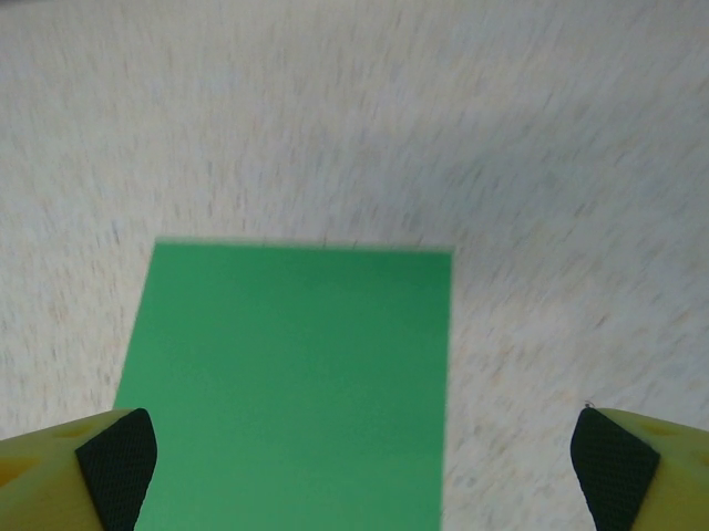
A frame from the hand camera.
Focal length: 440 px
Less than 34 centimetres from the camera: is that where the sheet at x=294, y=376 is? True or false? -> true
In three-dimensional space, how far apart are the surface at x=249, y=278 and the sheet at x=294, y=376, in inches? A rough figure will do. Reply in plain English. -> The segment joining the surface at x=249, y=278 and the sheet at x=294, y=376 has a length of 3 inches.
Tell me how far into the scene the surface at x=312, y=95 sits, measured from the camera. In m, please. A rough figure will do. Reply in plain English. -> Seen from the camera, the surface at x=312, y=95 lies at a depth of 0.31 metres.
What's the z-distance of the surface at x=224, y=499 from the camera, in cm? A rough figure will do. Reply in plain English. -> From the lens, the surface at x=224, y=499 is about 23 centimetres away.
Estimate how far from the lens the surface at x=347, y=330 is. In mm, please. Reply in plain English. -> The range from the camera to the surface at x=347, y=330 is 249 millimetres.
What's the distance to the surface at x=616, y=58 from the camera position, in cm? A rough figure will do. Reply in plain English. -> The depth of the surface at x=616, y=58 is 27 centimetres.
